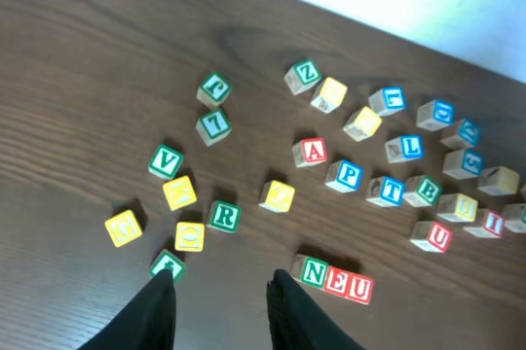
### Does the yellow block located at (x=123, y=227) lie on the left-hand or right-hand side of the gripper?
left

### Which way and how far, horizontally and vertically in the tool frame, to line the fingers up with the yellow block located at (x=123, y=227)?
left 4.0 inches; down 4.9 inches

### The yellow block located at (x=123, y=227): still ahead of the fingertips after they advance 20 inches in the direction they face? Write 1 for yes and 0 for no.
0

